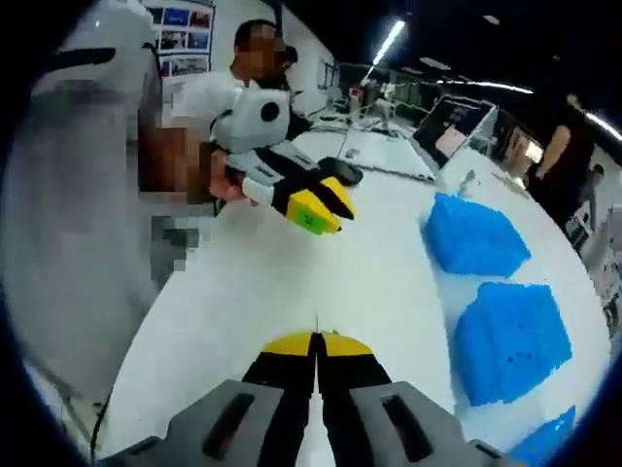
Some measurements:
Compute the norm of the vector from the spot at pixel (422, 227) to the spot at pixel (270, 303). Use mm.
I get 253 millimeters.
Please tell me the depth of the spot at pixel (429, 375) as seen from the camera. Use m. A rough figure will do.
0.13 meters, roughly.
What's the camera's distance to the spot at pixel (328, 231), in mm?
176 millimeters, roughly.
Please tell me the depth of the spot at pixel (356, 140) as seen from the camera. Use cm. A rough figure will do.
Estimated at 60 centimeters.
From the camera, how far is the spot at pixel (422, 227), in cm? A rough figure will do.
Looks like 30 centimeters.
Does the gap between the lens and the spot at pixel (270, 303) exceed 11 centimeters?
Yes
